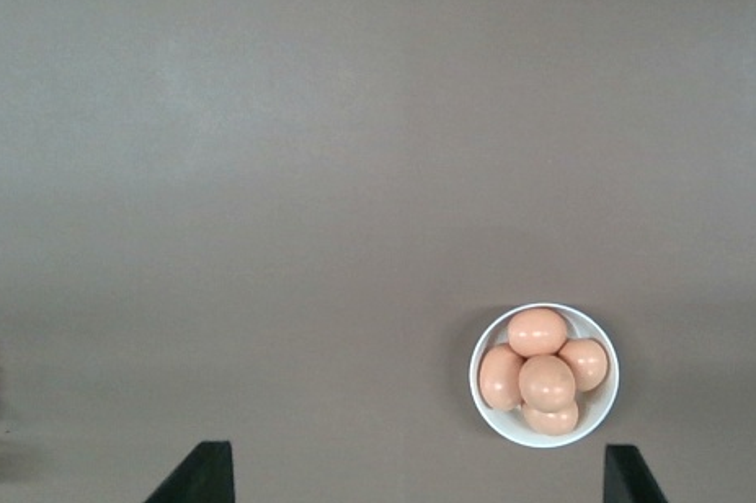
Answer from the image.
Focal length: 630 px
Which lateral direction decreases the gripper's distance from the tan egg at <583, 355>?
1: left 2: right
Answer:
2: right
From the camera's view, is my hand to the right of the tan-orange egg at <557, 422>?
1: No 2: Yes
Answer:
1: No
Judging by the camera view, is the white bowl at <595, 404> farther away than 20 centimetres from the gripper's fingertips, straight-line?
1: No 2: Yes
Answer:
2: Yes
